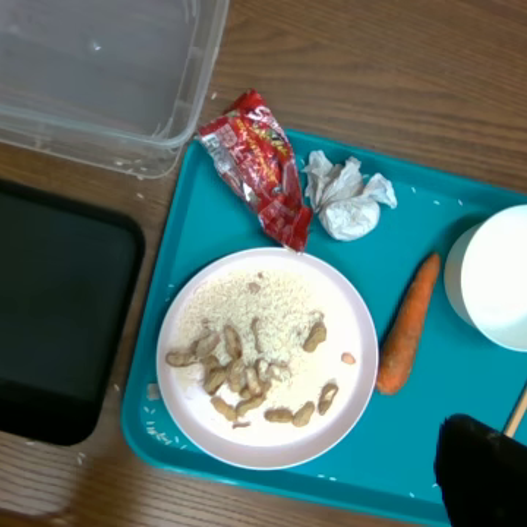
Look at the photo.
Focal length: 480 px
[request] Choose the object that is smaller in real life, the plate near (267, 445) or the red wrapper.
A: the red wrapper
B: the plate
[reply] A
[request] If the carrot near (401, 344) were picked up and set down at the red wrapper, which way would it have moved across the image: left or right?
A: left
B: right
[reply] A
[request] Choose up or down. In the frame, which way is the red wrapper from the teal tray near (372, 477)?
A: down
B: up
[reply] B
[request] In the picture, would the teal tray near (372, 477) be moved right or left to get to the red wrapper?
A: right
B: left
[reply] B
